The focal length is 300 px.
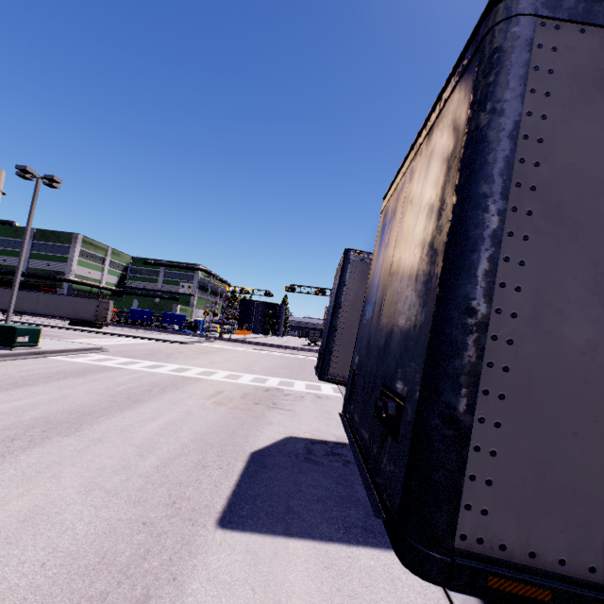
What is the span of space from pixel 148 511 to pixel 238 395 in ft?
24.7

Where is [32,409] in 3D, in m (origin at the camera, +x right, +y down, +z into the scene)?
(-6.76, 2.69, 7.58)

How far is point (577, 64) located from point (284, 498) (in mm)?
5813

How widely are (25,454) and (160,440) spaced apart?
7.33 ft

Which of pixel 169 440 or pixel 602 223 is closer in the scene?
pixel 602 223

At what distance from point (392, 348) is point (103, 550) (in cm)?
403

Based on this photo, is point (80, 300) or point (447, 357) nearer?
point (447, 357)

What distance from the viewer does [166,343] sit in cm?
3058

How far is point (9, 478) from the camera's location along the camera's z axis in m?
4.59

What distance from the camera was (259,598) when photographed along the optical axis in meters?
3.06

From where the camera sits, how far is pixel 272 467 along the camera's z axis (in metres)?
6.00

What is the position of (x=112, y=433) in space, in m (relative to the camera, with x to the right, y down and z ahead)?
(-4.19, 2.92, 6.69)

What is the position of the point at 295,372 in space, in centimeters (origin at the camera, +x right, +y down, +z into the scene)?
(-42, 478, 2053)

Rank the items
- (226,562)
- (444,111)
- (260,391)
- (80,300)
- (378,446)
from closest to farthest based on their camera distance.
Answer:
(378,446), (444,111), (226,562), (260,391), (80,300)

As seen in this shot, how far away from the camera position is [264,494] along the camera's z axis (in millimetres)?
4980

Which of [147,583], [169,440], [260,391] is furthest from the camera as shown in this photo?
[260,391]

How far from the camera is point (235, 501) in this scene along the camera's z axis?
4.70 m

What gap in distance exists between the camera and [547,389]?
1.30 m

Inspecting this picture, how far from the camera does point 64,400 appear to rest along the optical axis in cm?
855

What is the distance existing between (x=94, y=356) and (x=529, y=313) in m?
20.2

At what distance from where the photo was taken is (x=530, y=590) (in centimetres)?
120

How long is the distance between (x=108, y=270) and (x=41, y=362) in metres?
57.1

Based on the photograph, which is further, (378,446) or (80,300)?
(80,300)
